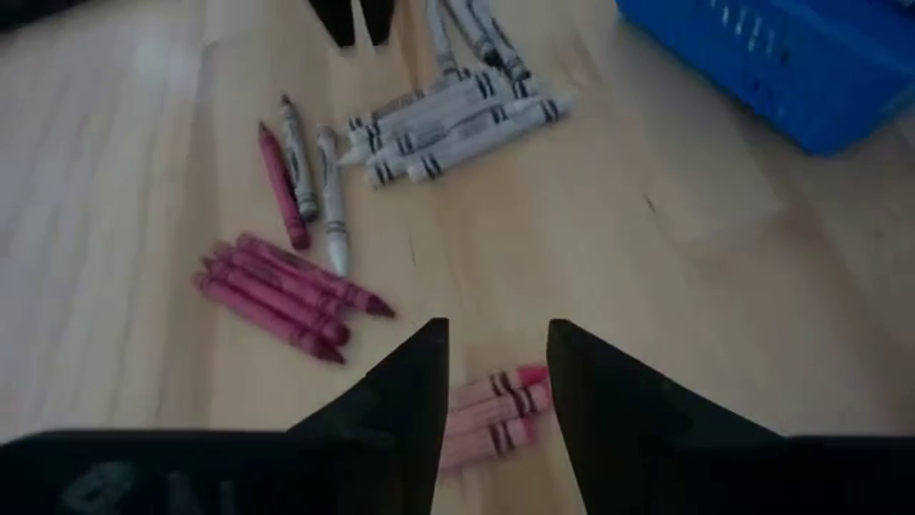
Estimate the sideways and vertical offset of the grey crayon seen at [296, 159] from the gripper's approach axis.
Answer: left: 0.095 metres, up: 0.024 metres
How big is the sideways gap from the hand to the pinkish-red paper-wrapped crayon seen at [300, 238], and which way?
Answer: left: 0.085 metres
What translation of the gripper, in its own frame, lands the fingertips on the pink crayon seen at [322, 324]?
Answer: left: 0.067 metres, down: 0.034 metres, forward: 0.074 metres
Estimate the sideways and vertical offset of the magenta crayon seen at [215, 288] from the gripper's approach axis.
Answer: left: 0.123 metres, down: 0.029 metres
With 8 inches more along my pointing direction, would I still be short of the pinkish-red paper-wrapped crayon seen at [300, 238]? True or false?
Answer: false
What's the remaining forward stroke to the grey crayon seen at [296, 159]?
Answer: approximately 0.145 metres
